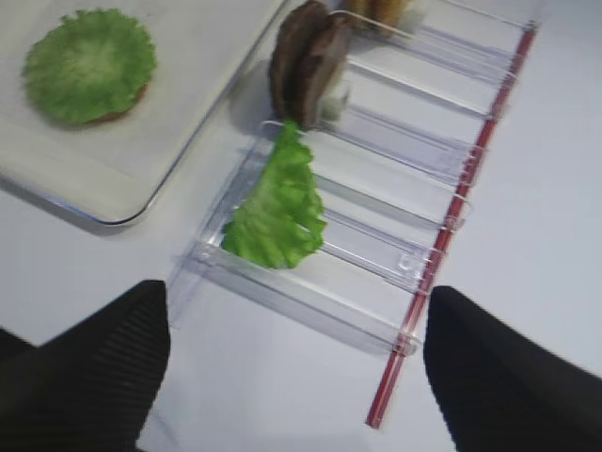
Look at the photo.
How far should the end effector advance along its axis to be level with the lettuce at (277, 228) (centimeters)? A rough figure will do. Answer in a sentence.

Along the gripper's pointing direction, the lettuce at (277, 228) lies ahead of the fingertips by 19 centimeters.

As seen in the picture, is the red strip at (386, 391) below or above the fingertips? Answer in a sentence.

In the picture, the red strip at (386, 391) is below the fingertips.

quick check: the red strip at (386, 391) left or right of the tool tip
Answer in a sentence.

With the gripper as reference, the red strip at (386, 391) sits to the right.

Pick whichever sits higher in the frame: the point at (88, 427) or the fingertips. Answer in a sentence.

The fingertips are higher in the frame.

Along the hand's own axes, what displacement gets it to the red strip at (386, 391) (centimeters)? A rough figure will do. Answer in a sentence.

The fingertips will meet the red strip at (386, 391) after a gripper-frame move of 6 centimeters to the right, 17 centimeters down and 15 centimeters forward.

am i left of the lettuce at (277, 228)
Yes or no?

No

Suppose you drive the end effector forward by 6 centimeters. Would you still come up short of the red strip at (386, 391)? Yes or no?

Yes

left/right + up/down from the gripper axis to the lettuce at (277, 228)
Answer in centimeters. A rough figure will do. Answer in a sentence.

Aligning the claw with the lettuce at (277, 228) in the tool frame takes 2 centimeters to the left and 6 centimeters down.

